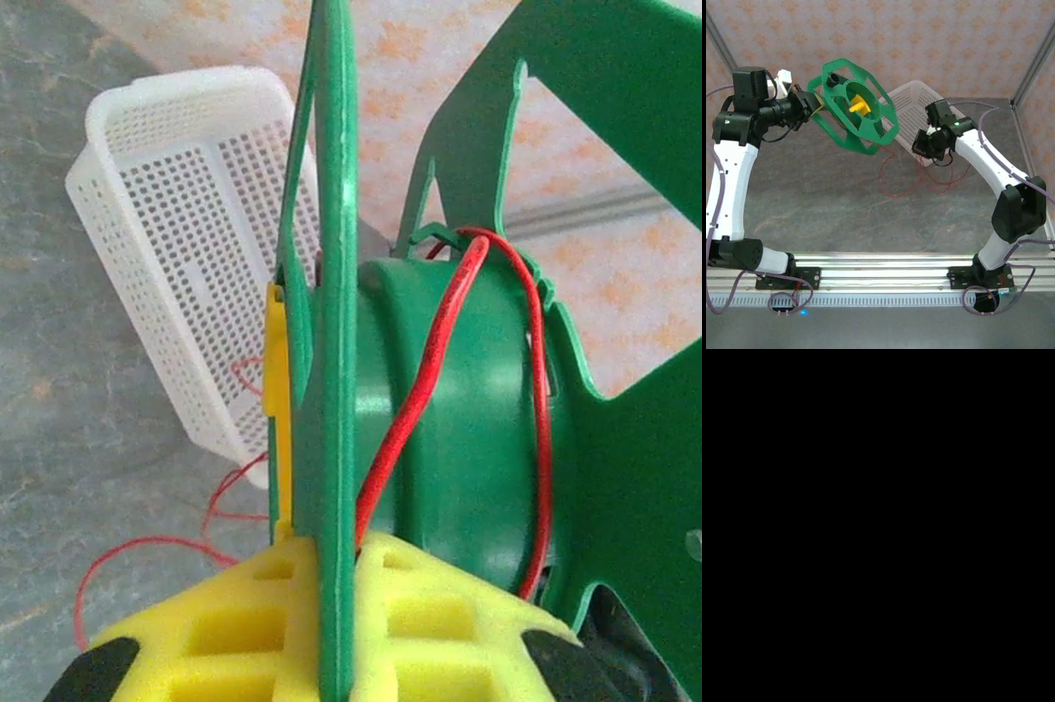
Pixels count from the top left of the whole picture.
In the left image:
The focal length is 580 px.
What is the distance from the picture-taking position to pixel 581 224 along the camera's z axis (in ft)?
2.819

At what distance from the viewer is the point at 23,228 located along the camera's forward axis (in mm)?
449

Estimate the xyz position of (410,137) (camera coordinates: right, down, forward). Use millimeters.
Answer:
(73, -265, 713)

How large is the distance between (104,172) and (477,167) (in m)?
0.307

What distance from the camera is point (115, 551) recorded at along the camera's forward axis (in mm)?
485

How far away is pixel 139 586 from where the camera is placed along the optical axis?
0.505m

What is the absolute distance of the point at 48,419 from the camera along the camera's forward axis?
45.1 centimetres

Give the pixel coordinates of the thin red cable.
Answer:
[428,396]

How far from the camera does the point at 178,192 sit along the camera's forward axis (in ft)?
1.910

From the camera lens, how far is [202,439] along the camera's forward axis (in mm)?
566

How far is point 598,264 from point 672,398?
32.22 inches

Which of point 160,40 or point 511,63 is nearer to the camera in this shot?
point 511,63

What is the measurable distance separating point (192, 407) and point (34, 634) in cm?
21.7

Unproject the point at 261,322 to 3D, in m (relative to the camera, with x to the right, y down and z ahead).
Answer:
(-0.106, -0.033, 0.675)

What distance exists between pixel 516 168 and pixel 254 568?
790 mm

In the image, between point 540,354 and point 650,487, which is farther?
point 540,354

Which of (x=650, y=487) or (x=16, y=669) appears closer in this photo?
(x=650, y=487)

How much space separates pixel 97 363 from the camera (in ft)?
1.613
